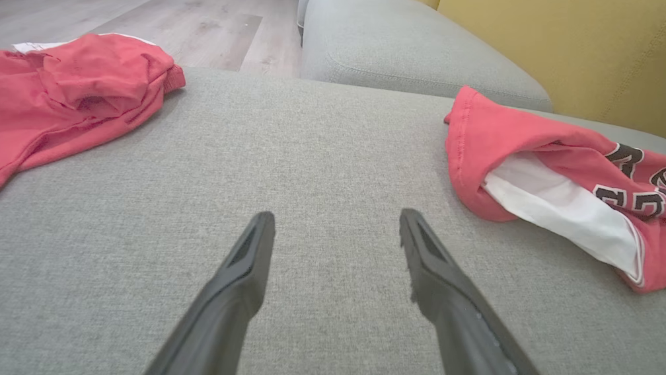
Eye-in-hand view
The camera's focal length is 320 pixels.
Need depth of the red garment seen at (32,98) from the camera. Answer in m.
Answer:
0.247 metres.
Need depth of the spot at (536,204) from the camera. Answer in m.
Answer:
0.226 metres.
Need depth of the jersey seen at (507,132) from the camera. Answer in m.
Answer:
0.241 metres.
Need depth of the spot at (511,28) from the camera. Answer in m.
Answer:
0.982 metres.
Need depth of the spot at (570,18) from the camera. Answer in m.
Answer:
0.769 metres.
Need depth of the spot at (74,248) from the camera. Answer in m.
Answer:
0.185 metres.
